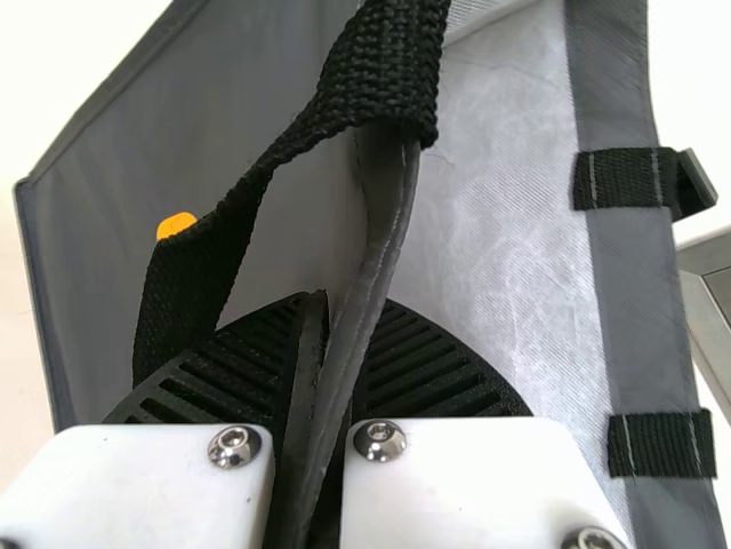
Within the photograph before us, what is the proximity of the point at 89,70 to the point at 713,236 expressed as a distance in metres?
0.732

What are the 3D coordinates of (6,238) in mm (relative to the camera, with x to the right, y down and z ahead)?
(-375, -37, 462)

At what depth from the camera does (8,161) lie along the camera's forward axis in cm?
48.9

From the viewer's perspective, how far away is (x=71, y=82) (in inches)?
22.14

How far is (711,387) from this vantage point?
1.402 ft

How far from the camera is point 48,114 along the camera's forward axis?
0.532 meters

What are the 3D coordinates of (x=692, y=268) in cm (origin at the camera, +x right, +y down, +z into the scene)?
(30.0, -0.5, 40.8)

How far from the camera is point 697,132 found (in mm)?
375

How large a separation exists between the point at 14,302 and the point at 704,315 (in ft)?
2.197

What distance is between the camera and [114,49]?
23.87 inches

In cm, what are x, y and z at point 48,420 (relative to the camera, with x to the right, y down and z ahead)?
(-30.8, 14.2, 43.0)

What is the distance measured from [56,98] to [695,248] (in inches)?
28.28

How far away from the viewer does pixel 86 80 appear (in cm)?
57.3

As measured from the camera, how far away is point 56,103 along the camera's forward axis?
543mm

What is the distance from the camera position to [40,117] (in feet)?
1.730
